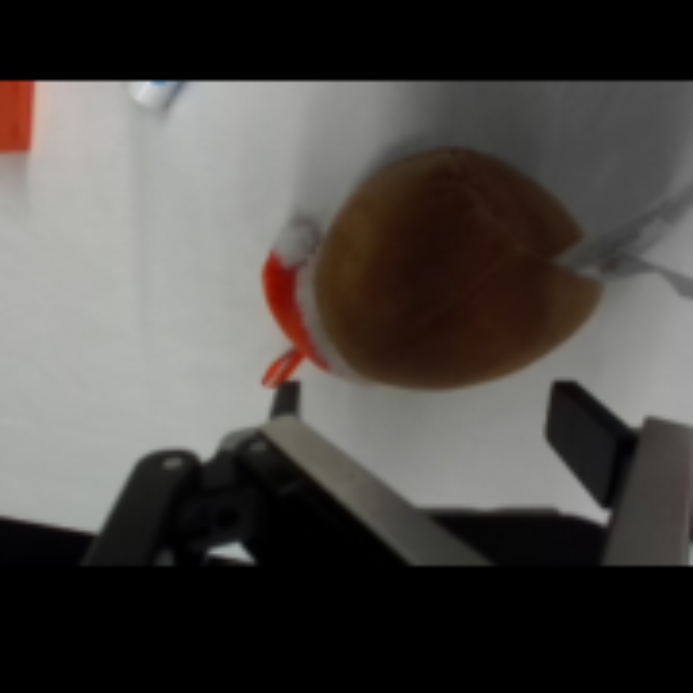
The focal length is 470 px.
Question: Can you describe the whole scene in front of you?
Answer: A rounded brown plush-like object with a red and white piece, a red loop and a pale tag lies on a white surface. My black and grey gripper fingers reach in from the bottom of the view. Part of an orange-red object and the end of a white object with some blue show at the top left.

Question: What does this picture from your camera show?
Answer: It shows my gripper near a brown, plush-like object with a red and white piece at one end, resting on a white surface.

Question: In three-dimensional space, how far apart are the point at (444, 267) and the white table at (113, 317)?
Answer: 0.200 m

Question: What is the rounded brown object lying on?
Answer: The rounded brown object is on the white surface.

